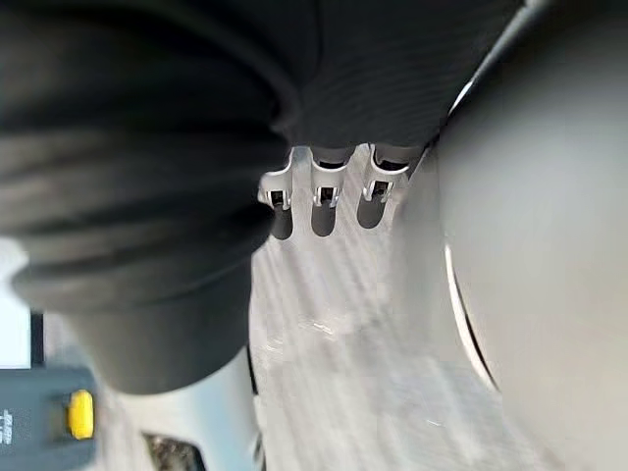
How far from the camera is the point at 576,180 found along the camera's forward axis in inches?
2.98

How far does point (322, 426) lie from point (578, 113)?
2.110 feet

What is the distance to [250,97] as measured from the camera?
5.1 centimetres

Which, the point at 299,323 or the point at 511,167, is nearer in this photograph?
the point at 511,167

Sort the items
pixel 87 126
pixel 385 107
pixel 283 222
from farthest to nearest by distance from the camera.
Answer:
pixel 283 222, pixel 385 107, pixel 87 126

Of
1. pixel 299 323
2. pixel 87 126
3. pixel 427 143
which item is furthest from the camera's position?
pixel 299 323

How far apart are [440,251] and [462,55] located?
0.272ft

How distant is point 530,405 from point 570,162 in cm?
8.6

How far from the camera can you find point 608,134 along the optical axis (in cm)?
6.8

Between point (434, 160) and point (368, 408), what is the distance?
1.822ft

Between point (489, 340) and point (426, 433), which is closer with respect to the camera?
point (489, 340)

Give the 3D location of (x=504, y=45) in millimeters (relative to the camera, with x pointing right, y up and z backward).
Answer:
(57, 58, -84)

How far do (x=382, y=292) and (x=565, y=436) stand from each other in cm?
49.1

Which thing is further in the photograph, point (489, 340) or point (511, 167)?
point (489, 340)

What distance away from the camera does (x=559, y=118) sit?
0.252ft

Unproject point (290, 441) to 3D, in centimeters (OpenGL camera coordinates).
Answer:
(-3.2, -39.7, -60.9)

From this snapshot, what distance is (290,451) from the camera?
604 mm

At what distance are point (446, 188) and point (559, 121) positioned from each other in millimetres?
40

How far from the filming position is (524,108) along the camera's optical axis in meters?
0.084

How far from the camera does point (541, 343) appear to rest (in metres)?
0.095

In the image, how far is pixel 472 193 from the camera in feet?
0.338

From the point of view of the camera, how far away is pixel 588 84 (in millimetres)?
70

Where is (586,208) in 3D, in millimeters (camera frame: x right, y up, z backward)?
(71, 10, -75)
